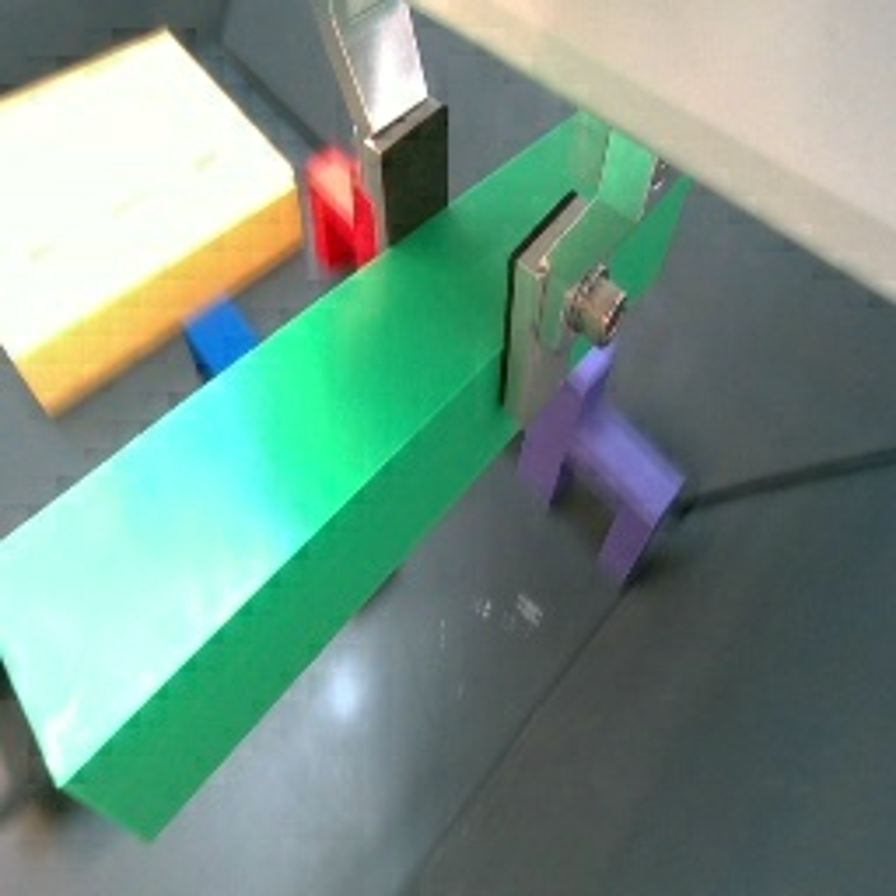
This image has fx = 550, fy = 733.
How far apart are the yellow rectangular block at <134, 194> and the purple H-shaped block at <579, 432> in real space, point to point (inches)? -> 14.9
